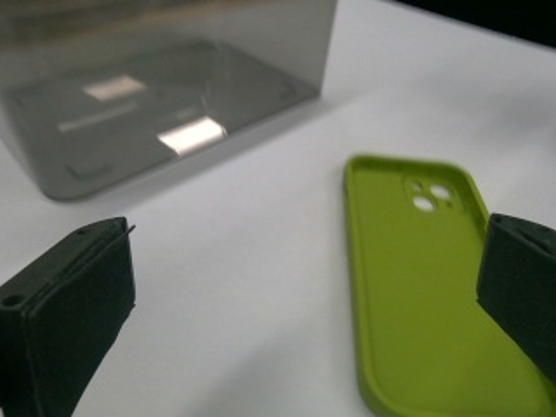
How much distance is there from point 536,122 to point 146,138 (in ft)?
0.979

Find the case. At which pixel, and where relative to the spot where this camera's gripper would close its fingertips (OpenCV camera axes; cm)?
[426, 287], offset (6.4, 3.0, 6.5)

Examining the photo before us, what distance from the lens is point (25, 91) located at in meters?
0.159

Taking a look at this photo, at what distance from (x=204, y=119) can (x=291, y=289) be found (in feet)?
0.404

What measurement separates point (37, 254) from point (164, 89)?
106 millimetres

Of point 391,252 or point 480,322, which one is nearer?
point 480,322

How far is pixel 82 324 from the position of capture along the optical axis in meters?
0.069

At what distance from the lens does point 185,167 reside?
23.4 centimetres

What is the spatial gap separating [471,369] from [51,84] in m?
0.213

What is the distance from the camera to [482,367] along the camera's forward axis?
152 millimetres

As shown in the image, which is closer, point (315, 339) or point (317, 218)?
point (315, 339)

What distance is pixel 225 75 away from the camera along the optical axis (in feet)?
0.749

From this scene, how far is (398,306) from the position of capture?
6.69 inches

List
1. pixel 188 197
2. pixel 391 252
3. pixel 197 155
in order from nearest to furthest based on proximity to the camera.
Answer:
1. pixel 391 252
2. pixel 188 197
3. pixel 197 155

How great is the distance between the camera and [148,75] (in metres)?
0.192

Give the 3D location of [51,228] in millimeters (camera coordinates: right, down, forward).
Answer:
(-117, 10, 190)

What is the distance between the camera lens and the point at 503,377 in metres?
0.150

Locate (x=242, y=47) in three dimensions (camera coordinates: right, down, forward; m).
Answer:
(-0.022, -0.097, 0.226)
